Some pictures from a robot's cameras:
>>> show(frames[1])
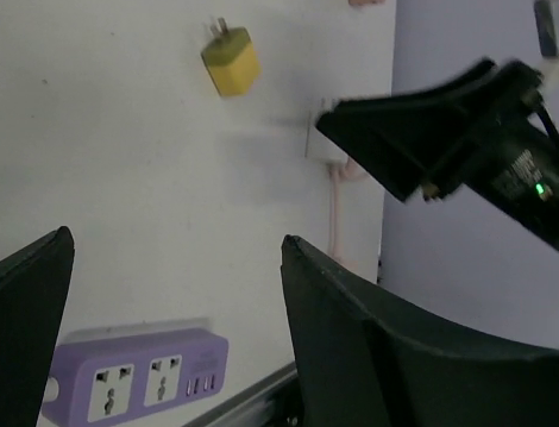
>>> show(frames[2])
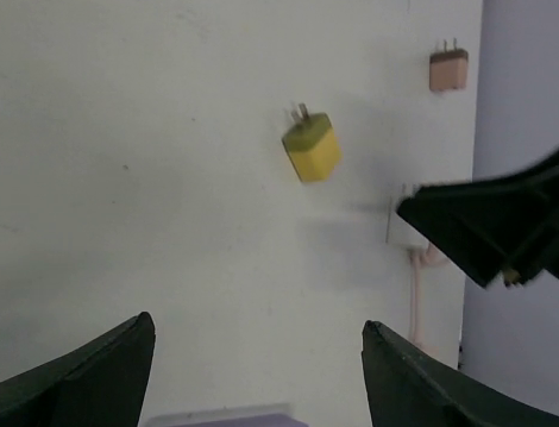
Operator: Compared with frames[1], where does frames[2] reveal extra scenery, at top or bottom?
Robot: Top
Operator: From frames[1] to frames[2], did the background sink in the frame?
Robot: Yes
